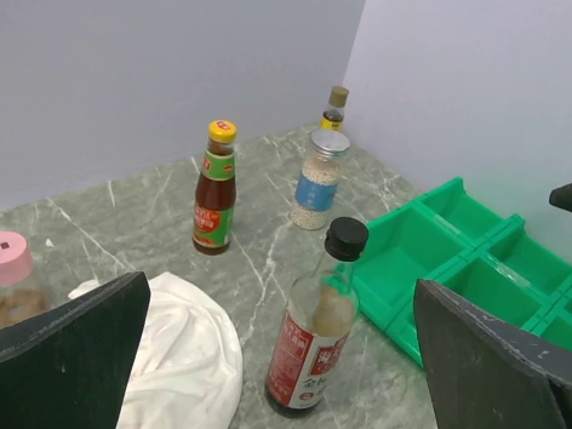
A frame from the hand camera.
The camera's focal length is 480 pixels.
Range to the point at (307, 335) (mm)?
Approximately 407 mm.

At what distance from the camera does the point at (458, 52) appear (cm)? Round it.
Approximately 78 cm.

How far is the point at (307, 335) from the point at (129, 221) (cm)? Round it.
Approximately 38 cm.

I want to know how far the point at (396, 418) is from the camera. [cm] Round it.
Approximately 52 cm.

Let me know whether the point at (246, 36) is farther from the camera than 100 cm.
No.

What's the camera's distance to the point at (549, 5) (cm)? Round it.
Approximately 66 cm.

